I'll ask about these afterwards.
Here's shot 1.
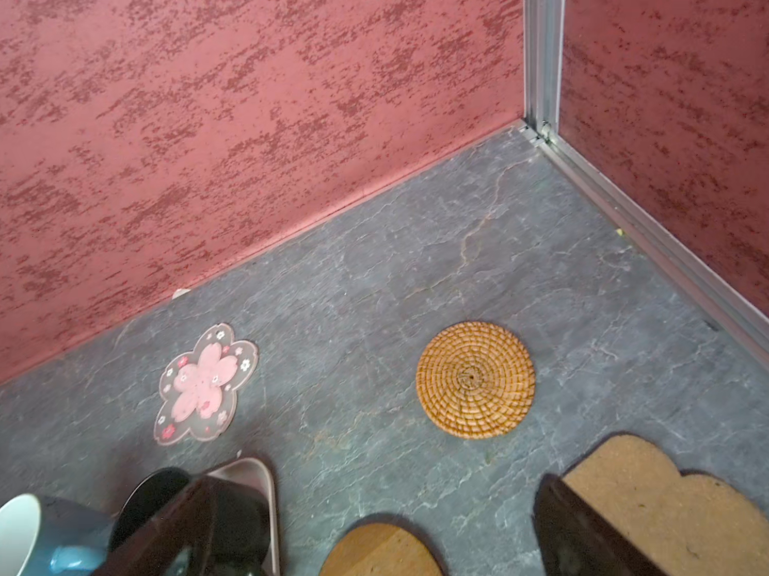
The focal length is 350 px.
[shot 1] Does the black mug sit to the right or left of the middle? left
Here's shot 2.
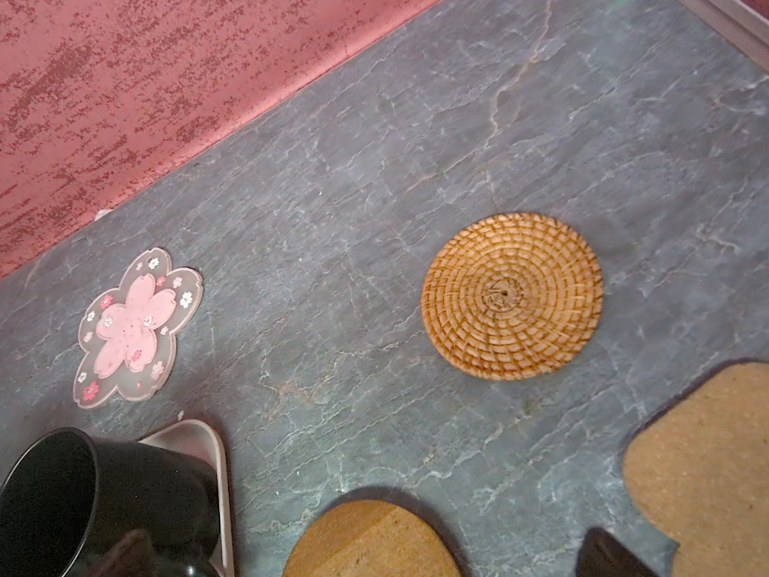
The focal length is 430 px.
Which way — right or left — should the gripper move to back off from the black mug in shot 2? right
